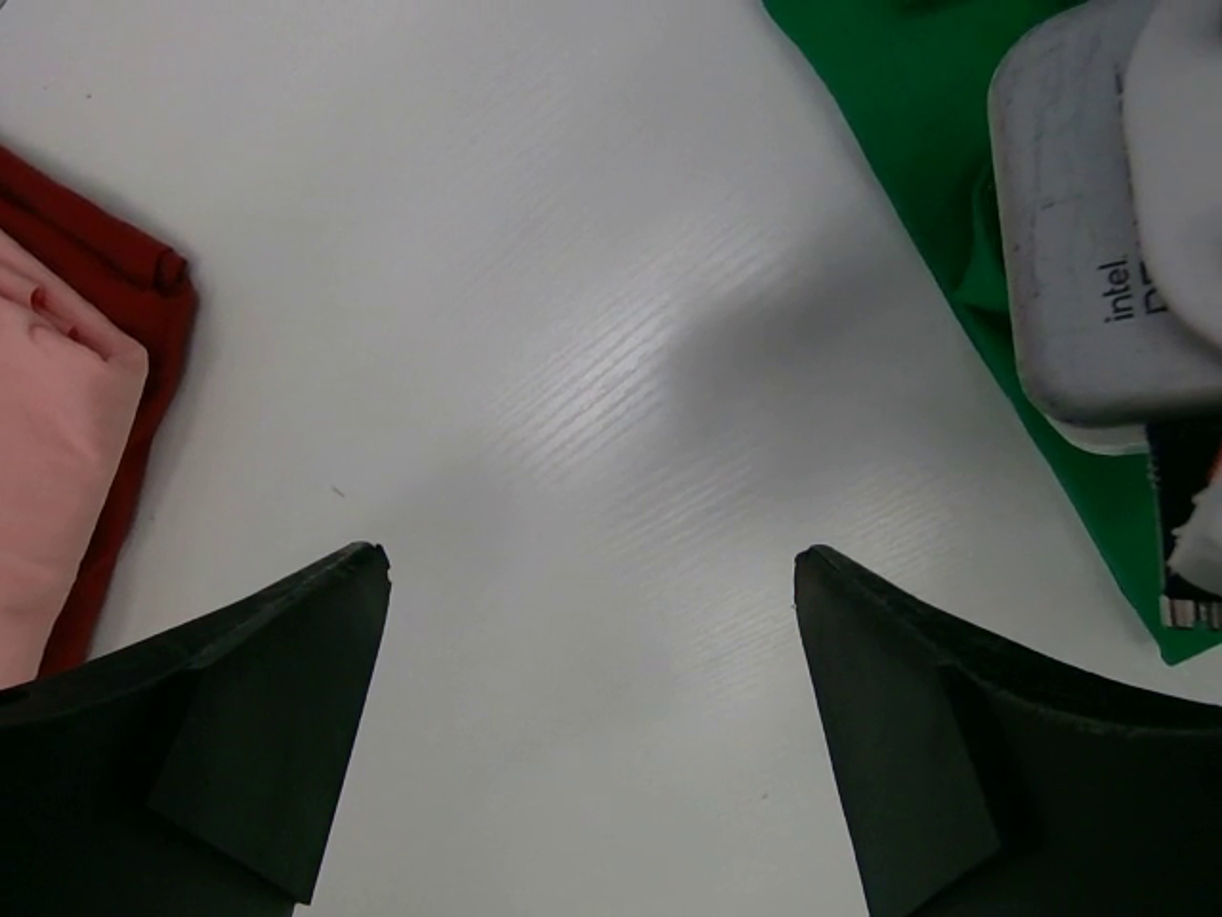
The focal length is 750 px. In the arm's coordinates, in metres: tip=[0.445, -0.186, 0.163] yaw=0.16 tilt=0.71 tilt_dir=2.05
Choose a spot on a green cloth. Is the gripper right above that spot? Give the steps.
Green cloth: at (905, 65)
Where the gripper would land: (698, 430)
Gap right in the image ≈ 0.065 m
Gap up in the image ≈ 0.119 m
Image right, in the arm's axes = (cos(yaw), sin(yaw)) = (cos(0.16), sin(0.16)) = (0.987, 0.159)
Image up, in the arm's axes = (-sin(yaw), cos(yaw)) = (-0.159, 0.987)
Move = gap right × image right + gap up × image up = 0.065 × (0.987, 0.159) + 0.119 × (-0.159, 0.987) = (0.045, 0.128) m
Goal = tip + move = (0.445, -0.186) + (0.045, 0.128) = (0.490, -0.058) m
Length of the move = √(0.045² + 0.128²) = 0.136 m
Lined up (within 0.02 m)? 0.136 ≥ 0.02, so no
